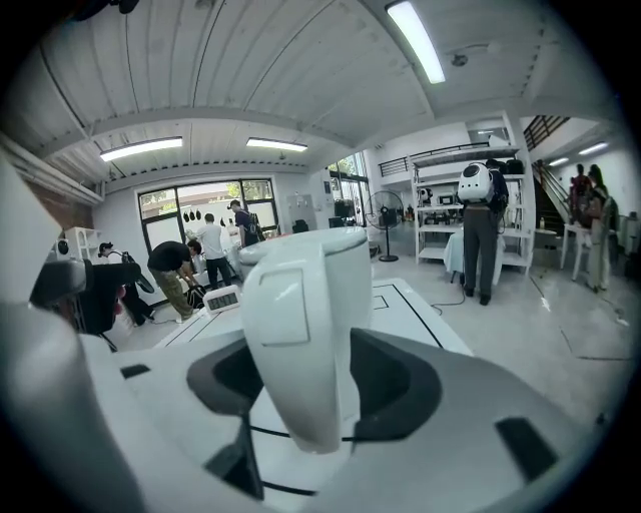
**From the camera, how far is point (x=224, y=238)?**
3.58 m

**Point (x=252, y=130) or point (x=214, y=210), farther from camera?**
Point (x=214, y=210)

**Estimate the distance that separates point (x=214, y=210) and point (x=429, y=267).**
4.81 m

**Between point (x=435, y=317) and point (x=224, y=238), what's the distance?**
4.22 m

